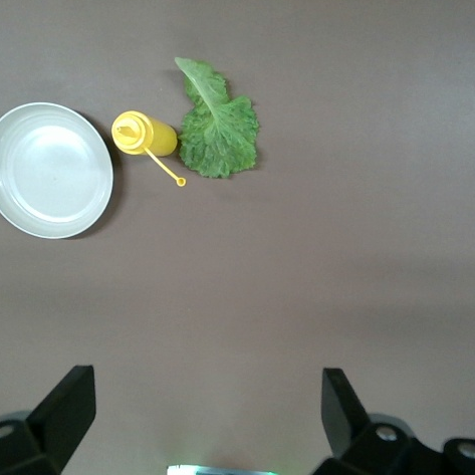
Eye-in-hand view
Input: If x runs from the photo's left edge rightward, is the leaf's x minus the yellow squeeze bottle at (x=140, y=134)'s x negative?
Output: no
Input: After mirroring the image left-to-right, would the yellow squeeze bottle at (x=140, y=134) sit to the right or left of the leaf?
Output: right
